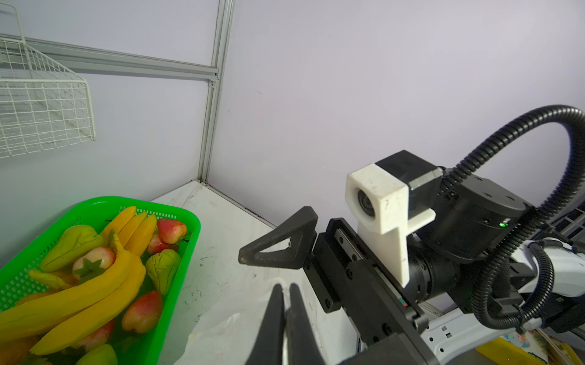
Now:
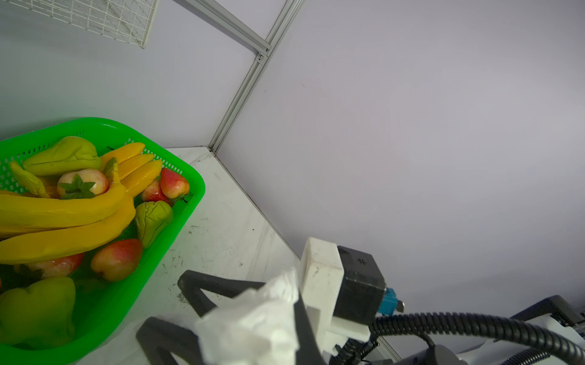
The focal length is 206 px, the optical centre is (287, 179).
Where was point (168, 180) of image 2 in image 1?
[165, 229]
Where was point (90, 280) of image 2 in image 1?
[125, 339]
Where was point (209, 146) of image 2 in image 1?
[198, 178]
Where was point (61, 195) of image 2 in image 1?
[78, 279]
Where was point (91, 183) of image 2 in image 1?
[99, 261]
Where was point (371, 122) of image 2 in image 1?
[330, 104]
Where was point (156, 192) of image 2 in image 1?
[159, 243]
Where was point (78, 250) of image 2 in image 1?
[107, 319]
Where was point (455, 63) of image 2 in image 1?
[385, 22]
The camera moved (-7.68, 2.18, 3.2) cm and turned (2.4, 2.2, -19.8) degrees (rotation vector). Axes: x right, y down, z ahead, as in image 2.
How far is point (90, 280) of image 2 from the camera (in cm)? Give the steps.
In image 1: (125, 339)
Lens distortion: small, but non-square pixels can throw off triangulation
Depth by eye: about 30.7 cm
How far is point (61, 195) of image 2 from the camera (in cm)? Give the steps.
In image 1: (78, 279)
Lens distortion: small, but non-square pixels can throw off triangulation
Depth by eye: about 31.6 cm
